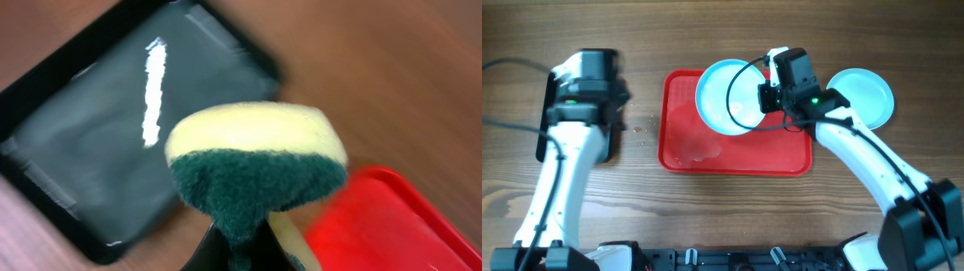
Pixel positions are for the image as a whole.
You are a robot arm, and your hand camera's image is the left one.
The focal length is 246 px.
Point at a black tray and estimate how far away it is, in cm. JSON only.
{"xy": [83, 158], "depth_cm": 25.7}
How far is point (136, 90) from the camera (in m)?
0.28
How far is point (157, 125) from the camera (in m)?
0.27
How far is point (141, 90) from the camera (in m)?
0.28
